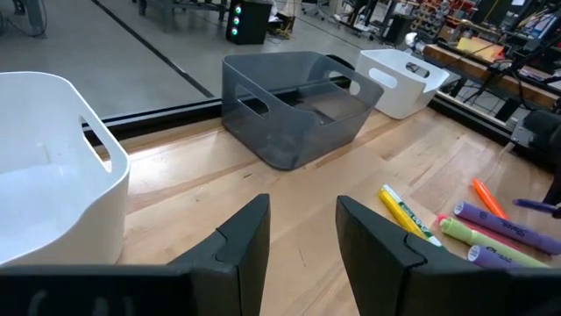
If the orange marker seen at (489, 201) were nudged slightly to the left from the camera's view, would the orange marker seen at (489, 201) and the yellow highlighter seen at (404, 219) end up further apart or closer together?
closer together
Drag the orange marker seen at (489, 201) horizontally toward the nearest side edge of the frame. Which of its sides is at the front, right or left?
right
